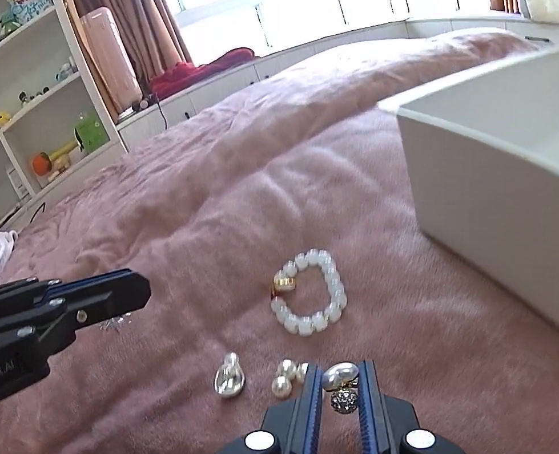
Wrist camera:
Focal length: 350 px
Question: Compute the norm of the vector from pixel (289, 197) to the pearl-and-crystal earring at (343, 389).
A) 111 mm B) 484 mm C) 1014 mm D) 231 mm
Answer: D)

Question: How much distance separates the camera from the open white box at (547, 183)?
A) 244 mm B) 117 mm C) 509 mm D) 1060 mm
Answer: B)

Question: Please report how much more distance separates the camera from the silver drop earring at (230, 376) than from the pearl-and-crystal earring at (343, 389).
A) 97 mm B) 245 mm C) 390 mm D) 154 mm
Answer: A)

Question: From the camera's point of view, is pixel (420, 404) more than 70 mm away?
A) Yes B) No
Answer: A)

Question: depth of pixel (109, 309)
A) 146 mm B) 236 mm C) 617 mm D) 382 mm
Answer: A)

